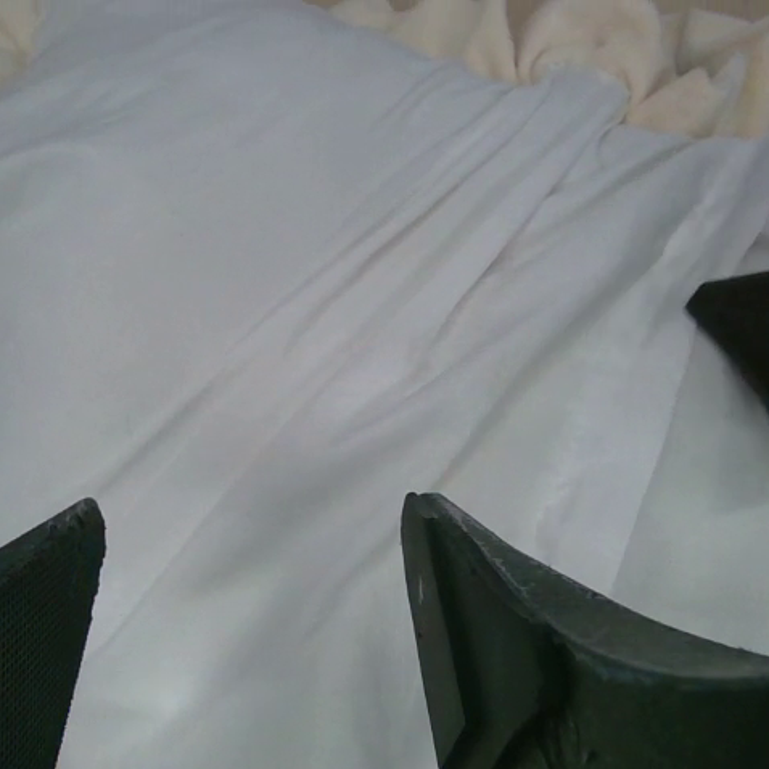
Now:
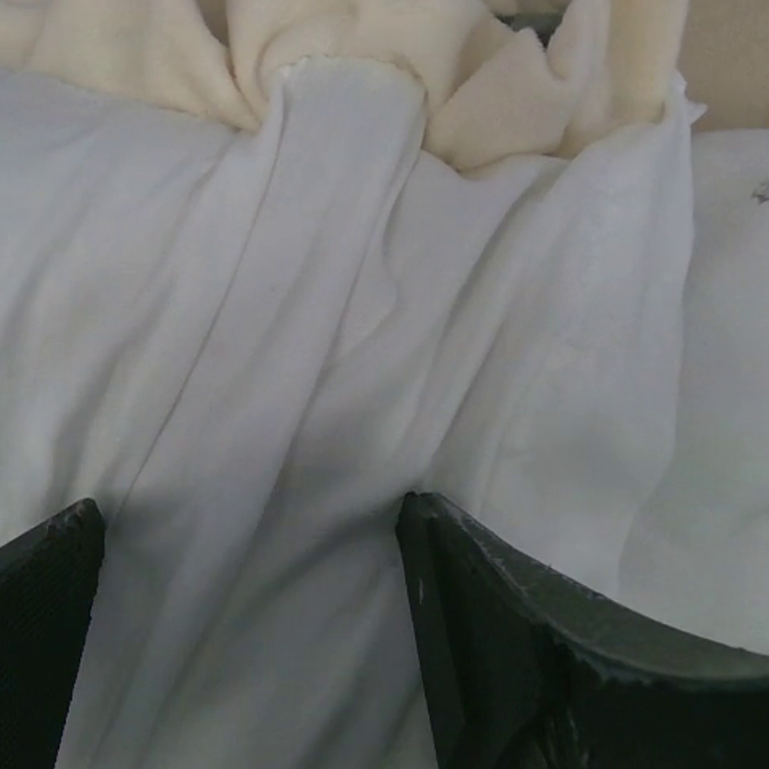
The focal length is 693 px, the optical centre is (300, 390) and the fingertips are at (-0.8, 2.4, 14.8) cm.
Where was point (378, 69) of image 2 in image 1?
[606, 77]
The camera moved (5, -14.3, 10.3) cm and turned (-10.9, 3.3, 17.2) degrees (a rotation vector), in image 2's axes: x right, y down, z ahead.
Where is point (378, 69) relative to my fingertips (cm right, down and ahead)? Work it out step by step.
In image 1: (606, 77)
Lens distortion: small
Without the rotation = (606, 77) rotated by (10.9, -3.3, -17.2) degrees = (458, -171)
Parallax in y = -171 - 69 = -240 px
Pixels from centre = -171 - 390 = -561 px
Depth = (focal length * move down - pixels from centre * move ahead) / parallax = (693 * (-14.3) - (-561) * 10.3) / (-240) = (-9909.9 - (-5778.3)) / (-240) = -4131.6 / (-240) = 17.2 cm
Right of the camera = (x - centre x) * depth / focal length = (378 - 300) * 17.2 / 693 = 1.9 cm
Down from the camera = (y - centre y) * depth / focal length = (69 - 390) * 17.2 / 693 = -8.0 cm
From the fingertips = (right, down, depth) - fingertips = (1.9, -8.0, 17.2) - (-0.8, 2.4, 14.8) = (2.7, -10.4, 2.4) cm
If I closed now, would that point be between the fingertips? no
